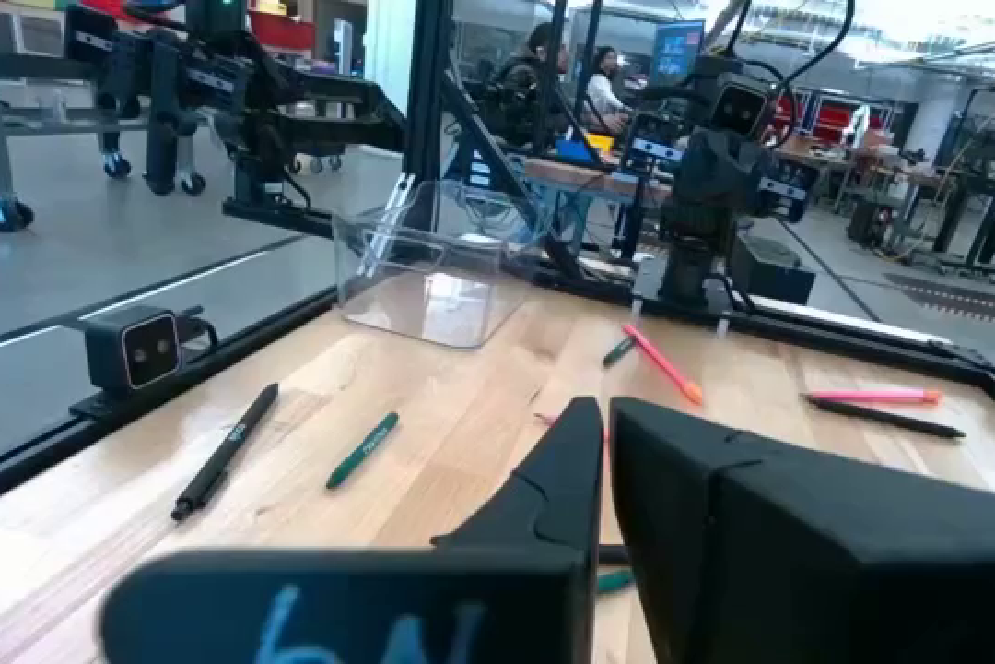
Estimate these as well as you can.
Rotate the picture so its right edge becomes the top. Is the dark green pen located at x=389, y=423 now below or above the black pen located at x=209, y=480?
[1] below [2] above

2

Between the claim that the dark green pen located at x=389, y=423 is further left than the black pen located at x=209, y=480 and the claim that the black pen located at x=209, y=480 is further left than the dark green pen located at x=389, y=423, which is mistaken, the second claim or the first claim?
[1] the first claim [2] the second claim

1

